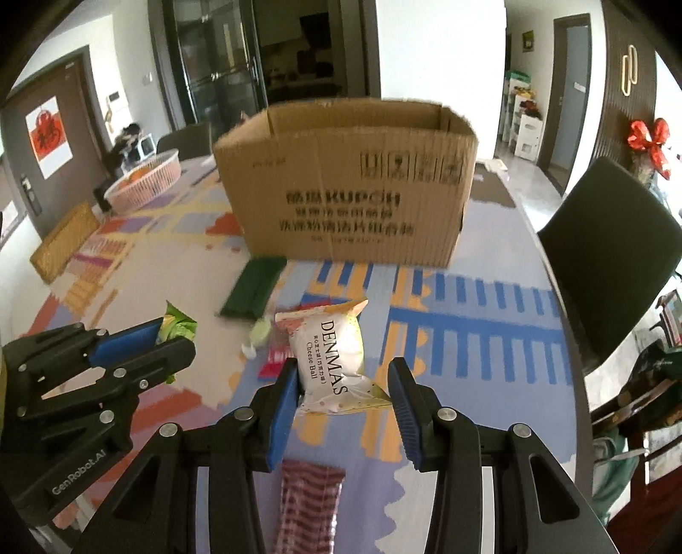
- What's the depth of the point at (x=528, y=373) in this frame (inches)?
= 7.3
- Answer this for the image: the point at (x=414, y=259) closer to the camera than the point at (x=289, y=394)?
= Nope.
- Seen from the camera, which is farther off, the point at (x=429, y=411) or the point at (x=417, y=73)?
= point at (x=417, y=73)
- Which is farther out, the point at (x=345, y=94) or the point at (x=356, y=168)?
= point at (x=345, y=94)
